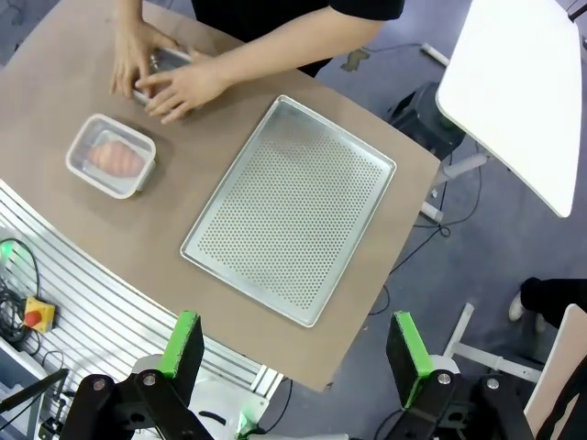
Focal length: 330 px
<question>Which lies at the greater depth: point (447, 275) or point (265, 325)?
1: point (265, 325)
2: point (447, 275)</question>
<answer>2</answer>
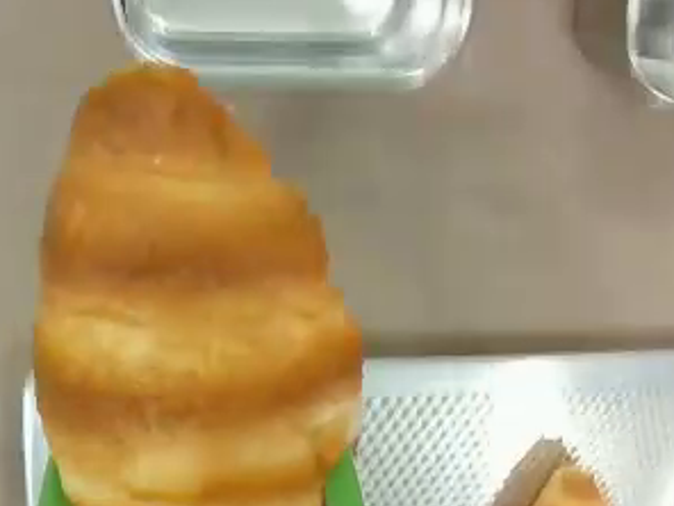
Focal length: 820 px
<question>Which lies at the greater depth: point (465, 133) or point (92, 133)?
1: point (465, 133)
2: point (92, 133)</question>
<answer>1</answer>
